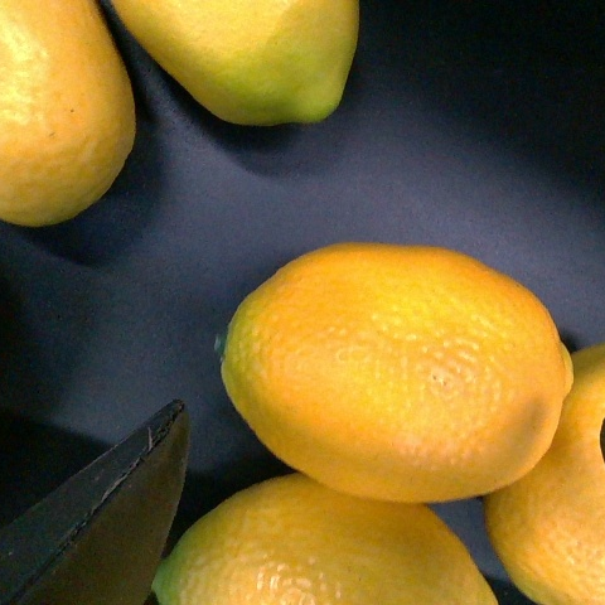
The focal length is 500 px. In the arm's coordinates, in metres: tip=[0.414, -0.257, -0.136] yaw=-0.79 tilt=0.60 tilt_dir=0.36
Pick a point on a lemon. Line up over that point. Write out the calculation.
Lemon: pixel (398, 367)
Going straight down, the gripper lands at: (385, 416)
Offset right in the picture ≈ 0.003 m
Offset up in the picture ≈ 0.010 m
Picture right, in the arm's axes = (cos(yaw), sin(yaw)) = (cos(-0.79), sin(-0.79)) = (0.704, -0.710)
Picture up, in the arm's axes = (-sin(yaw), cos(yaw)) = (0.710, 0.704)
Move = offset right · picture right + offset up · picture up = 0.003 · (0.704, -0.710) + 0.010 · (0.710, 0.704) = (0.009, 0.005) m
New position = tip + move = (0.414, -0.257) + (0.009, 0.005) = (0.423, -0.252) m
Length of the move = √(0.009² + 0.005²) = 0.010 m
Lined up before the move (within 0.02 m)? 0.010 < 0.02, so yes
